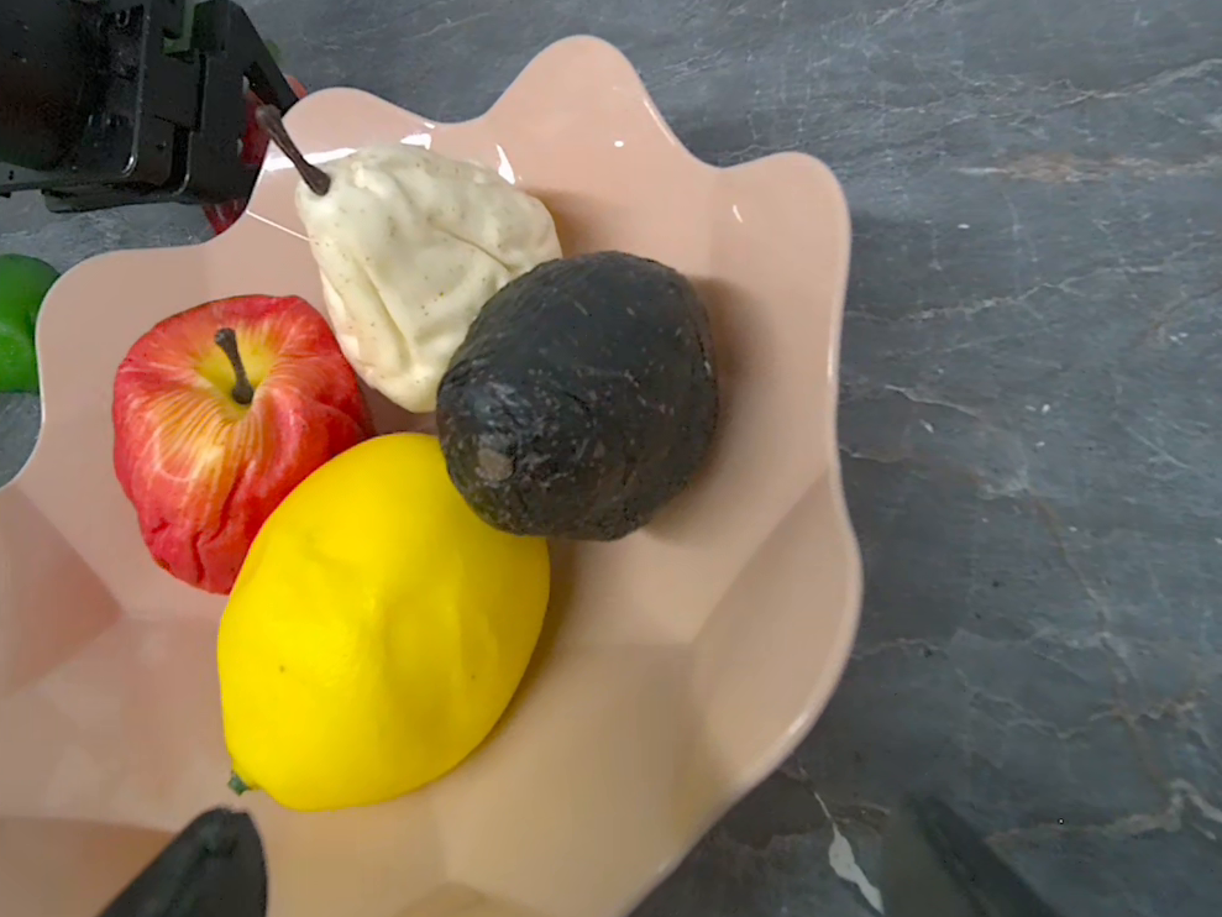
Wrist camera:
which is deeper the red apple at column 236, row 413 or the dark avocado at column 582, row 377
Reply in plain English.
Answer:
When the red apple at column 236, row 413 and the dark avocado at column 582, row 377 are compared by camera distance, the farther is the red apple.
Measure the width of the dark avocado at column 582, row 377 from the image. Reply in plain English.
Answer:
The dark avocado at column 582, row 377 has a width of 59 millimetres.
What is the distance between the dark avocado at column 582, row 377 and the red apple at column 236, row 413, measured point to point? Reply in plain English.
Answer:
Straight-line distance, the dark avocado at column 582, row 377 to the red apple at column 236, row 413: 97 millimetres.
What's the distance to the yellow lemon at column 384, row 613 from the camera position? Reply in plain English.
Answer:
Measured from the camera, the yellow lemon at column 384, row 613 is 170 millimetres away.
